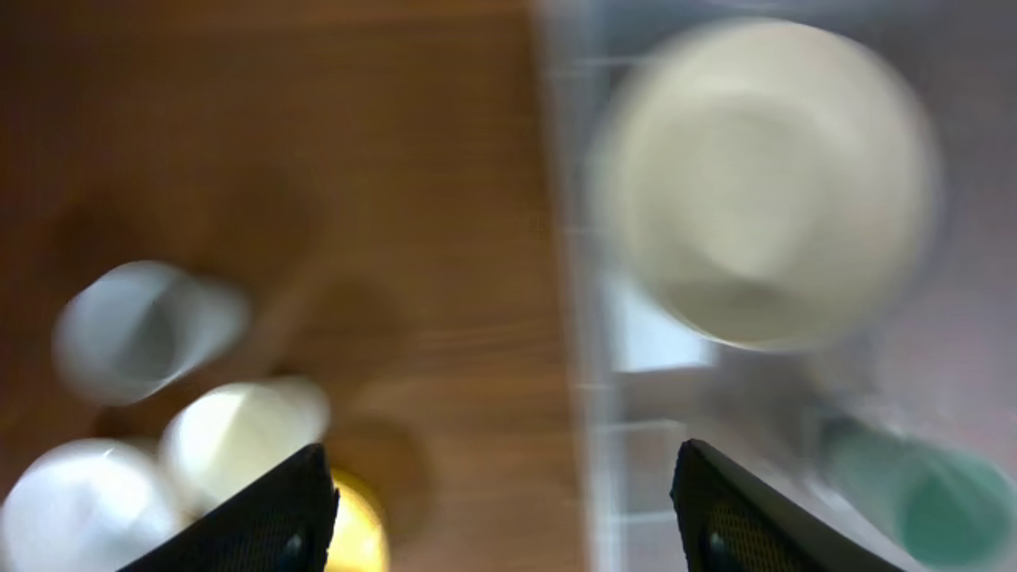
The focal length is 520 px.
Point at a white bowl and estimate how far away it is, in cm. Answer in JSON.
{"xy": [768, 166], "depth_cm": 37.0}
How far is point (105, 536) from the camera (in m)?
0.396
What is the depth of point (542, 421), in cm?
40.0
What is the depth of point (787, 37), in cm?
31.6
